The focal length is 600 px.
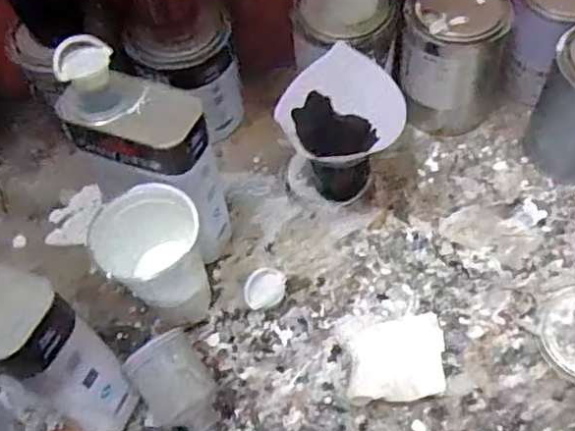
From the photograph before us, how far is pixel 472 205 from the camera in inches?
24.22

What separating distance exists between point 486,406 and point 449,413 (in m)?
0.032

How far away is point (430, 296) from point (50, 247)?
0.385 meters

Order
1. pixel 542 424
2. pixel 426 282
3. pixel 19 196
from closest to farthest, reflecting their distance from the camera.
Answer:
1. pixel 542 424
2. pixel 426 282
3. pixel 19 196

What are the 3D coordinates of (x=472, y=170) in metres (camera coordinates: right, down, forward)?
(0.201, -0.049, 0.644)

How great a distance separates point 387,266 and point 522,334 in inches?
5.45

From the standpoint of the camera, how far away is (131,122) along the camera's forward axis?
0.473 meters

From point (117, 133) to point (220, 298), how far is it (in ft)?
0.642

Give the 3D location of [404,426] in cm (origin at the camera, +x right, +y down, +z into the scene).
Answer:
(9.9, 17.9, 50.3)

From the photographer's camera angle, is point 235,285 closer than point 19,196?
Yes

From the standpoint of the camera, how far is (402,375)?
1.623 feet

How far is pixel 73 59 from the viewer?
44.9cm

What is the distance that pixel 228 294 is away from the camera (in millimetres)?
584

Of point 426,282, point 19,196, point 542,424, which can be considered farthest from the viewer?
point 19,196

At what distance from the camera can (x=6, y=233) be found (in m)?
0.644

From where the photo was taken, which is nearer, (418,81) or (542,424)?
(542,424)

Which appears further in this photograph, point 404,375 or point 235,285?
point 235,285

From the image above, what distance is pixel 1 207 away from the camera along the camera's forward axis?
656 mm

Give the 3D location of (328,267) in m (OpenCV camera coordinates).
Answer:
(0.041, 0.051, 0.590)

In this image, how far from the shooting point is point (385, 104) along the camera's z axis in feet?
1.861

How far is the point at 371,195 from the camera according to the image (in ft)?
2.067

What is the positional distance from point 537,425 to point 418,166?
0.938ft

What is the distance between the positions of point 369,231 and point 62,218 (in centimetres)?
32.3
